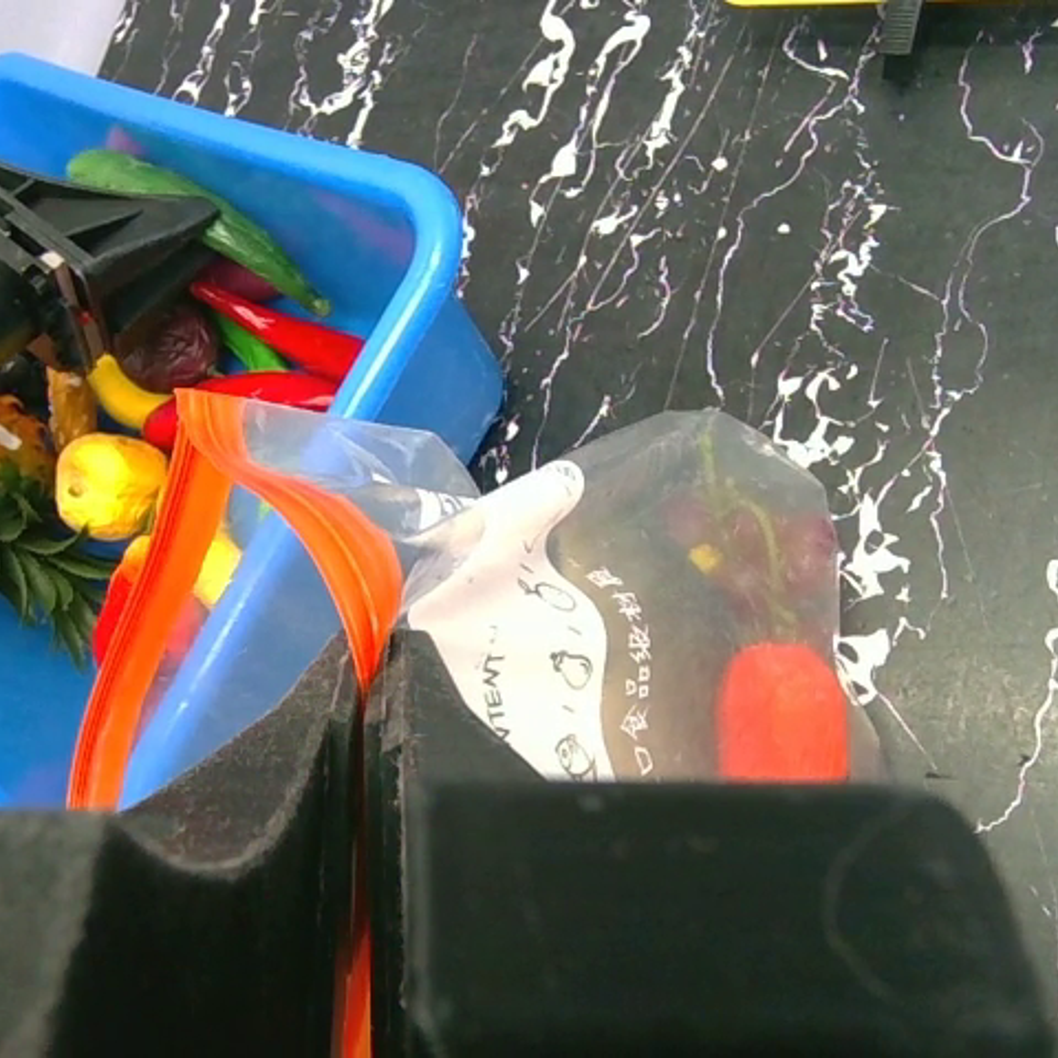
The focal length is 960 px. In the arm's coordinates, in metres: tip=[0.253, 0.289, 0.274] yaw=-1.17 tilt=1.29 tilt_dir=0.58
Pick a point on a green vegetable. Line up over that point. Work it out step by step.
Green vegetable: pixel (109, 170)
Where the gripper would land: (754, 786)
Error right in the image ≈ -0.254 m
Error up in the image ≈ 0.315 m
Image right, in the arm's axes = (cos(yaw), sin(yaw)) = (cos(-1.17), sin(-1.17)) = (0.390, -0.921)
Image up, in the arm's axes = (-sin(yaw), cos(yaw)) = (0.921, 0.390)
Move = error right · image right + error up · image up = -0.254 · (0.390, -0.921) + 0.315 · (0.921, 0.390) = (0.191, 0.357) m
Goal = tip + move = (0.253, 0.289) + (0.191, 0.357) = (0.444, 0.646) m
Distance to move = √(0.191² + 0.357²) = 0.405 m
Already lined up (within 0.02 m)? 0.405 ≥ 0.02, so no
